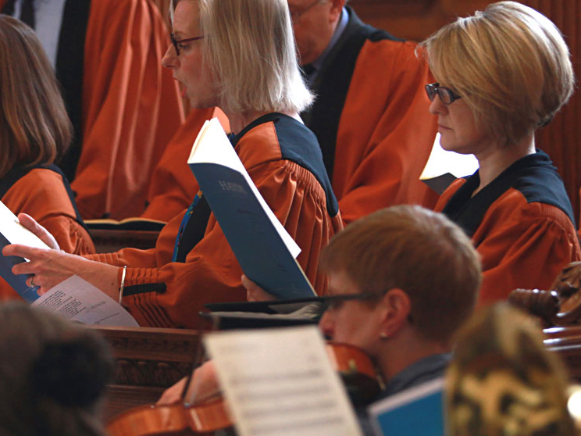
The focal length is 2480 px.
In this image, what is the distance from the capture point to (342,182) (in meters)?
8.18

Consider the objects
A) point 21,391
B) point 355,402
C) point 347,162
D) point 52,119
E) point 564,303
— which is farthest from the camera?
point 347,162

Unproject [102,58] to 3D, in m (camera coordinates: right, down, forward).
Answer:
(-0.70, -0.59, 9.16)

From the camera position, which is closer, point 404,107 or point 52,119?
point 52,119

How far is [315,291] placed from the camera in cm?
519

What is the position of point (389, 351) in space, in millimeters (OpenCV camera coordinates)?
(148, 200, 3729)

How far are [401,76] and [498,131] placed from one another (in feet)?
10.6

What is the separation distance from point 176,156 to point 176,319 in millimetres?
3176

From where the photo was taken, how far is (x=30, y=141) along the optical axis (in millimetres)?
6693

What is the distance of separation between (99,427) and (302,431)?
27cm

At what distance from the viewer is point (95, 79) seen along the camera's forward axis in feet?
30.3

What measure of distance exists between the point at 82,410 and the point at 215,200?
1.76 metres

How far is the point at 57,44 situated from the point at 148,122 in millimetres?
514

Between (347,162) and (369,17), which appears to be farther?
(369,17)

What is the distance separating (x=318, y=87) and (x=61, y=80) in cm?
130

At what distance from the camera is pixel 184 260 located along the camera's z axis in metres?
5.55

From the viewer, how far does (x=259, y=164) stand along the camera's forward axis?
5.29 metres

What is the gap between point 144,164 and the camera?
29.9 feet

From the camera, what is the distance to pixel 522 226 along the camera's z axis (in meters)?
4.88

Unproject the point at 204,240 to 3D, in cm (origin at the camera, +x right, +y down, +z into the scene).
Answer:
(-19, 5, 534)

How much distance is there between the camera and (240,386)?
2.92 meters

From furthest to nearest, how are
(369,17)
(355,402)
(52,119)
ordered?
(369,17) → (52,119) → (355,402)

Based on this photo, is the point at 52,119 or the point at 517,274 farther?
the point at 52,119
